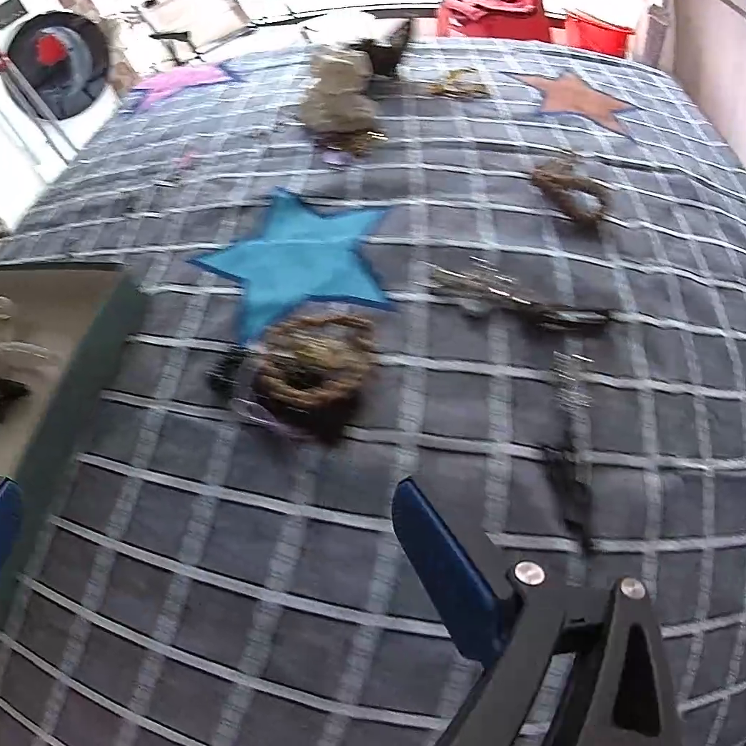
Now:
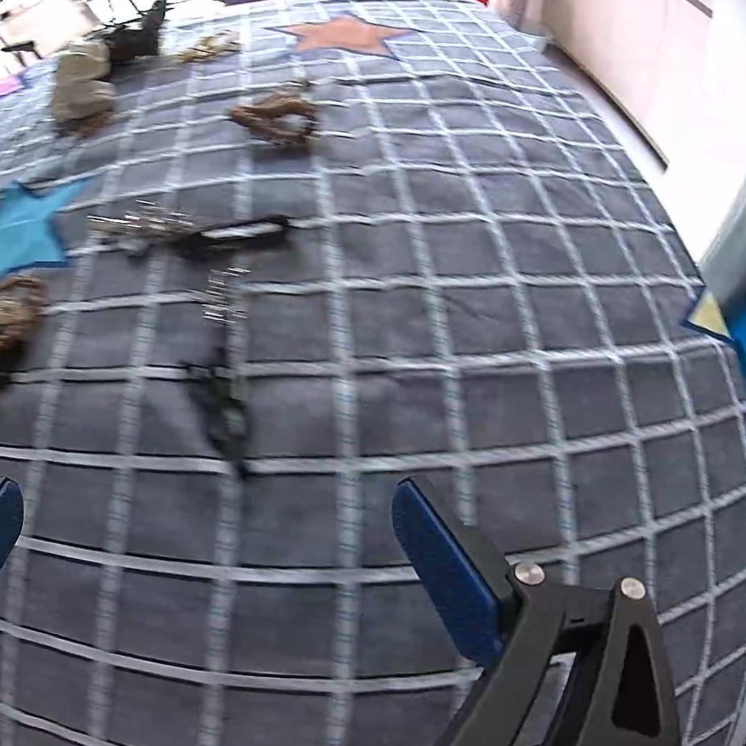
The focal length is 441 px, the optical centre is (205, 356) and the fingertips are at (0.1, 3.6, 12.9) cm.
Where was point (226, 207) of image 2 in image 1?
[549, 283]
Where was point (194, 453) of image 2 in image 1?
[552, 532]
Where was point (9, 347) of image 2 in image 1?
[347, 398]
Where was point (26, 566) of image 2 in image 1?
[374, 644]
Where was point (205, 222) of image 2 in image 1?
[539, 297]
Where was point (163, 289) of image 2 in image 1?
[509, 361]
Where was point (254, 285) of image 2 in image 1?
[588, 373]
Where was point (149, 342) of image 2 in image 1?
[505, 417]
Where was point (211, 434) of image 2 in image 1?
[565, 515]
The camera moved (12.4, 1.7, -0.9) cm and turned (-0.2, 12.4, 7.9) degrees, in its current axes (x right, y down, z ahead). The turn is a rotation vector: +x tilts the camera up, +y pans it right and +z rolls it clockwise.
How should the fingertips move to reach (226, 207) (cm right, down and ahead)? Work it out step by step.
Same point in image 1: (549, 283)
Lens distortion: too large to triangulate
Depth ≈ 22.5 cm
Right of the camera ≈ 1.1 cm
Down from the camera ≈ -7.9 cm
From the fingertips = (right, down, depth) - fingertips = (1.1, -7.9, 22.5) - (0.1, 3.6, 12.9) = (1.0, -11.5, 9.6) cm
Is that point where the fingertips would close? no
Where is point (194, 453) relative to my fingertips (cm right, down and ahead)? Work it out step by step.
Same point in image 1: (552, 532)
Lens distortion: too large to triangulate
Depth ≈ 16.5 cm
Right of the camera = (x - centre x) * depth / focal length = (194 - 205) * 16.5 / 441 = -0.4 cm
Down from the camera = (y - centre y) * depth / focal length = (453 - 356) * 16.5 / 441 = 3.6 cm
From the fingertips = (right, down, depth) - fingertips = (-0.4, 3.6, 16.5) - (0.1, 3.6, 12.9) = (-0.5, 0.0, 3.6) cm
Is that point where the fingertips would close? no
